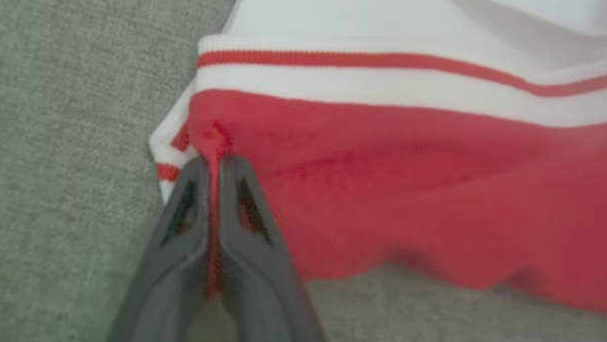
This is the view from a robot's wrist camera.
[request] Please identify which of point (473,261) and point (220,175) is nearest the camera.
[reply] point (220,175)
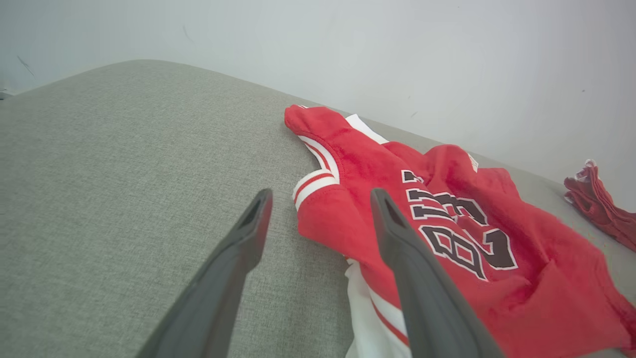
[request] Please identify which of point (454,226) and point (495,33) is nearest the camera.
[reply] point (454,226)
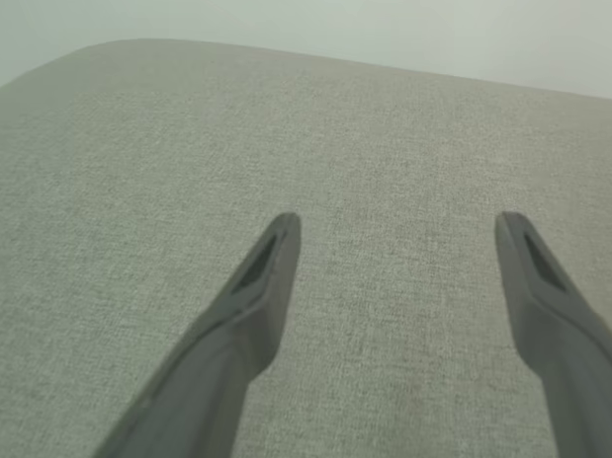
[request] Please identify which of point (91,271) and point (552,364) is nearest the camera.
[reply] point (552,364)
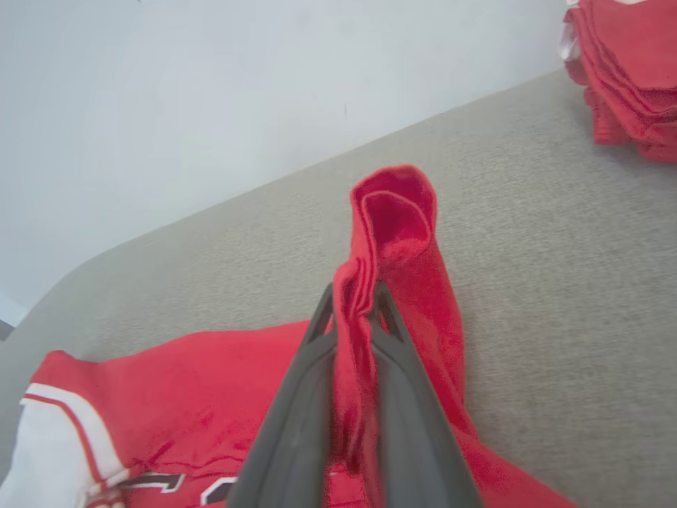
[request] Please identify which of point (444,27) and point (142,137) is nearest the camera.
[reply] point (444,27)
